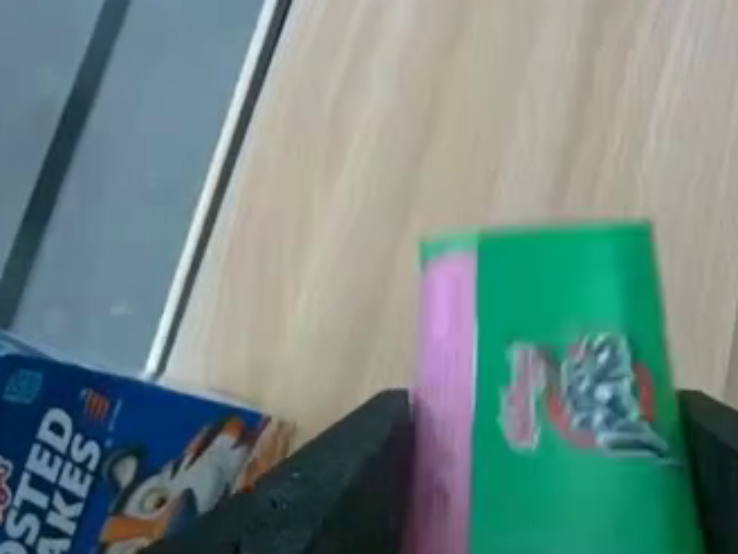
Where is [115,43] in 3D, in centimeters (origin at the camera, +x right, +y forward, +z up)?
(-55.2, 171.5, 51.7)

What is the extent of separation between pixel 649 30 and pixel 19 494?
23.5 centimetres

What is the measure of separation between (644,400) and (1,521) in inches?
5.31

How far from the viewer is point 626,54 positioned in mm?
249

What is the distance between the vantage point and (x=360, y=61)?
0.965ft

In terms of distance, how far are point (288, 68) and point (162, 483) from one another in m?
0.18

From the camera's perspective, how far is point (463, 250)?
0.11 m

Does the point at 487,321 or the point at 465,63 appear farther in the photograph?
the point at 465,63

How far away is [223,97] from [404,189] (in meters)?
1.35

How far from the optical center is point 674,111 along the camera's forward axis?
23.6cm

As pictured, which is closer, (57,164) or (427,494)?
(427,494)

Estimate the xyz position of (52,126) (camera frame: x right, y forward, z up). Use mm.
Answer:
(-681, 1708, 328)

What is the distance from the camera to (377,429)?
0.09 meters

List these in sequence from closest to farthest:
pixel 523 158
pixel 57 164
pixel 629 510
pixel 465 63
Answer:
pixel 629 510, pixel 523 158, pixel 465 63, pixel 57 164

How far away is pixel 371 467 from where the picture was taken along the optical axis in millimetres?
81

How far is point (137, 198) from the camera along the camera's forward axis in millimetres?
1542

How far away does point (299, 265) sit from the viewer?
27.5 cm
